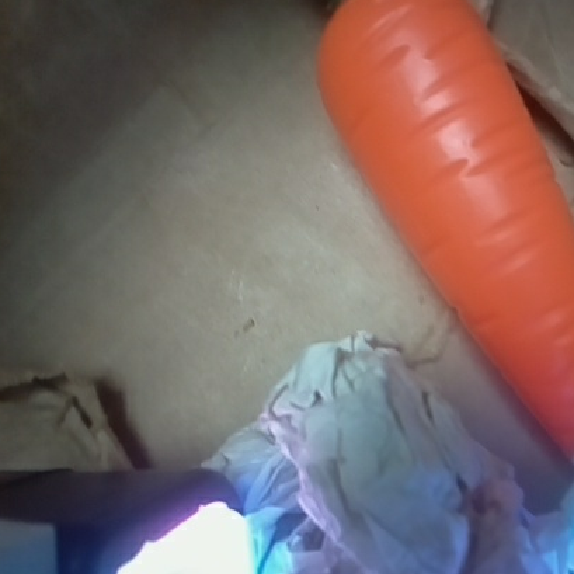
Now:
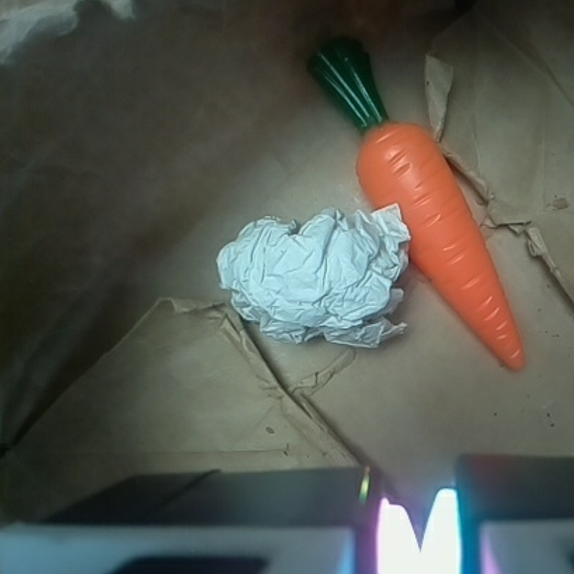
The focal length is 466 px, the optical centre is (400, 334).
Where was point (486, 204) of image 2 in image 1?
out of view
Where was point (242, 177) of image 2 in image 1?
[114, 133]
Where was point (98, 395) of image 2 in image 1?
out of view
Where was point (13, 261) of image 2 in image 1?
out of view
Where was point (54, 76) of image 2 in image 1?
out of view
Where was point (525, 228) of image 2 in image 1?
out of view
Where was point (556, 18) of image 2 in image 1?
out of view
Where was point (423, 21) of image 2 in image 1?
out of view
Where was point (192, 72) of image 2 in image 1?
out of view
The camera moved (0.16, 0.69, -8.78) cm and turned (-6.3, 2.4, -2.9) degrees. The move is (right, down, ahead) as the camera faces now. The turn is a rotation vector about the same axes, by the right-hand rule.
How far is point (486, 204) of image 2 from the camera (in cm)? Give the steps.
In image 1: out of view, so can't triangulate
Estimated depth ≈ 17.5 cm
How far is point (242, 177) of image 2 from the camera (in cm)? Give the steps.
In image 1: (114, 133)
Lens distortion: too large to triangulate
Estimated depth ≈ 16.5 cm
